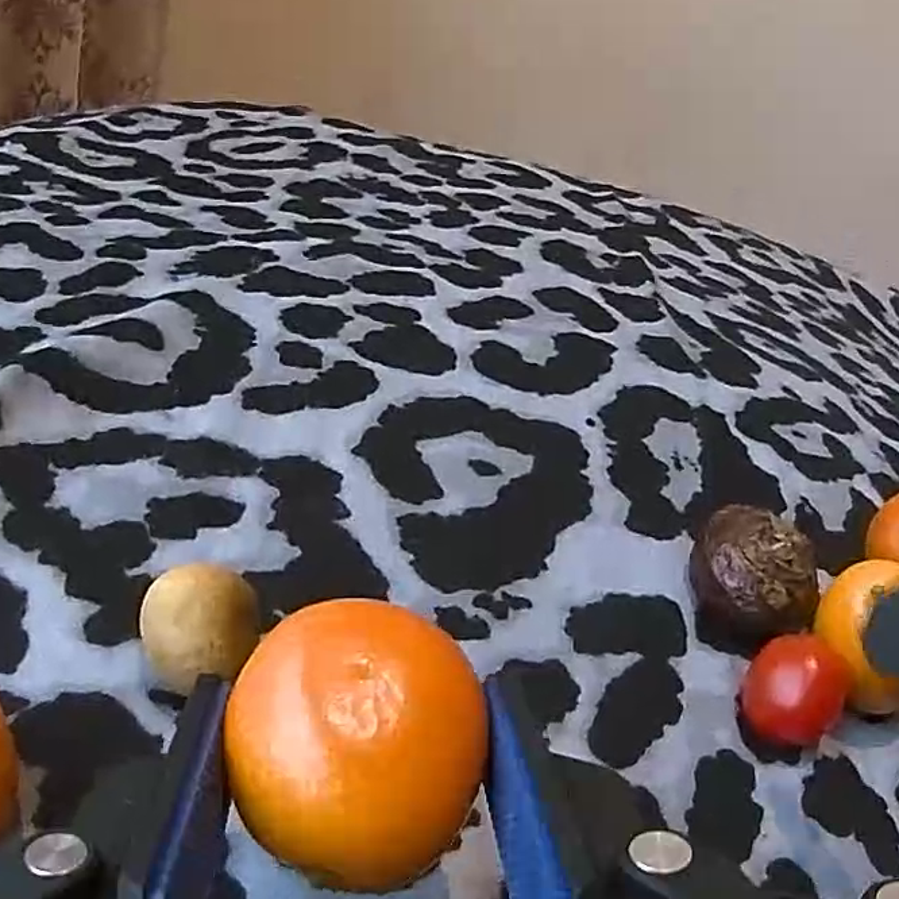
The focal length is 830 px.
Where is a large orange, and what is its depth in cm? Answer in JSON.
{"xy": [354, 722], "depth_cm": 10.1}
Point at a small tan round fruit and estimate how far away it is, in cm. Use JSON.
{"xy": [197, 613], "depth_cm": 15.8}
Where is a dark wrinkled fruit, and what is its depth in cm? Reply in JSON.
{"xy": [752, 570], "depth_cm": 20.4}
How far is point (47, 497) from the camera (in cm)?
19.8
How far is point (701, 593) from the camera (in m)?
0.212
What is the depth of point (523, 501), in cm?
23.2
